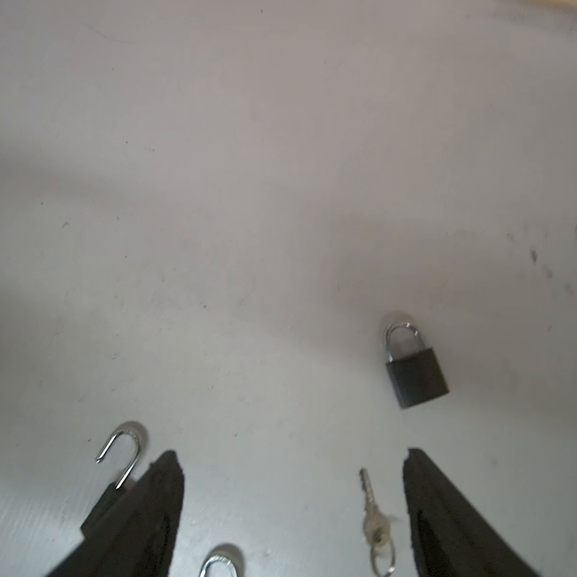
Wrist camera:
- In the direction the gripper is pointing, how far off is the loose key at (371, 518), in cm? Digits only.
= 5.5
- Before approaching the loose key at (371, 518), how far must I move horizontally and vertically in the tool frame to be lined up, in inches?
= right 1.9, then down 4.8
